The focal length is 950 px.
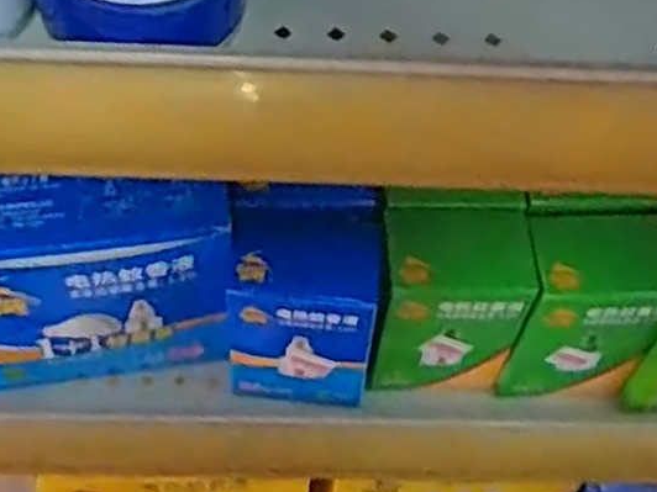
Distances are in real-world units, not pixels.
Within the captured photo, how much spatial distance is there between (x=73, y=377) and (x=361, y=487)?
0.798 feet

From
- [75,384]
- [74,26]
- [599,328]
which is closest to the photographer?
[74,26]

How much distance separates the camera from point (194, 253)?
422 millimetres

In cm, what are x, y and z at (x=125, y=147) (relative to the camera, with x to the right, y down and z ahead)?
(-6.6, -3.2, 30.4)

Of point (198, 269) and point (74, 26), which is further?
point (198, 269)

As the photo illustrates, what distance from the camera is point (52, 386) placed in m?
0.493

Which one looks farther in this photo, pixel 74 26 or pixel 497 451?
pixel 497 451

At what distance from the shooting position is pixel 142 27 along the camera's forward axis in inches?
11.23

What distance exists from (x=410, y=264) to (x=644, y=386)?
15.8 cm

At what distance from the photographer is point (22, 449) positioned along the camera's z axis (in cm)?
49.7

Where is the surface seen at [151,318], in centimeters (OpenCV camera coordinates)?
(-8.5, 3.5, 45.2)

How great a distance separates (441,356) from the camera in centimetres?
47.7

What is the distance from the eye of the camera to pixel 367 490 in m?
0.652

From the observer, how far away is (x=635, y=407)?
503mm

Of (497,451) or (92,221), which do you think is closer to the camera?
(92,221)

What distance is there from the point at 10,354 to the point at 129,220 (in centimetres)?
9.9

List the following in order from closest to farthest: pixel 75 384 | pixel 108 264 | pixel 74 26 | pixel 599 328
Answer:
pixel 74 26 → pixel 108 264 → pixel 599 328 → pixel 75 384

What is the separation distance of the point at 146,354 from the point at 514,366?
18.9cm

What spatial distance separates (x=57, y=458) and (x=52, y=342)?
0.089m

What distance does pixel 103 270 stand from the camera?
408 mm

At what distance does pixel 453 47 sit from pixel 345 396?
23.0 cm

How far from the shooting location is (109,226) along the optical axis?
0.414 m

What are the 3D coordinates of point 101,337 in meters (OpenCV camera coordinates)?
(-0.110, 0.044, 0.458)
